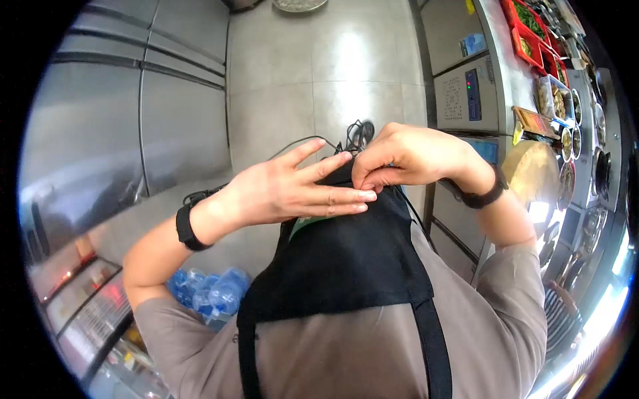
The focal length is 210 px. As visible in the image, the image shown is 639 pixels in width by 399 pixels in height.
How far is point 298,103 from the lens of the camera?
1.31 meters

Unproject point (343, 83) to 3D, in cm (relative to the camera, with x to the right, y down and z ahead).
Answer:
(8.6, -80.2, 125.3)

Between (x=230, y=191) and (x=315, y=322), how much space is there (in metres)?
0.17

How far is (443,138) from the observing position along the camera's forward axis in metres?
0.18

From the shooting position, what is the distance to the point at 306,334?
16.4 centimetres

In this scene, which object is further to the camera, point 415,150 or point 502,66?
point 502,66

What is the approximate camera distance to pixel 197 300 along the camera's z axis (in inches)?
54.68

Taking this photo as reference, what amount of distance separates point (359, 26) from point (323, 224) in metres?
1.59

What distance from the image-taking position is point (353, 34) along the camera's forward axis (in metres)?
1.16

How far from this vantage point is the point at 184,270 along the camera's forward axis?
1743 mm

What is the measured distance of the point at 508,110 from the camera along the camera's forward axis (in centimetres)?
50.6

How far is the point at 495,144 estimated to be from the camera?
0.65 metres

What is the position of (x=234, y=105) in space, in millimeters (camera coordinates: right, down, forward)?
(-726, -708, 1300)

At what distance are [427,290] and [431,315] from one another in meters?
0.03

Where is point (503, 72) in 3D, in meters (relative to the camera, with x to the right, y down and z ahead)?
(0.680, -0.501, 0.466)

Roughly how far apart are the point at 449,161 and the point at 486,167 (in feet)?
0.21

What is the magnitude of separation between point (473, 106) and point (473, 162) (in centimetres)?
86.4

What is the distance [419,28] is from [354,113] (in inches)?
37.43

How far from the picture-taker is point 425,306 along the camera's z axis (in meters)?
0.17
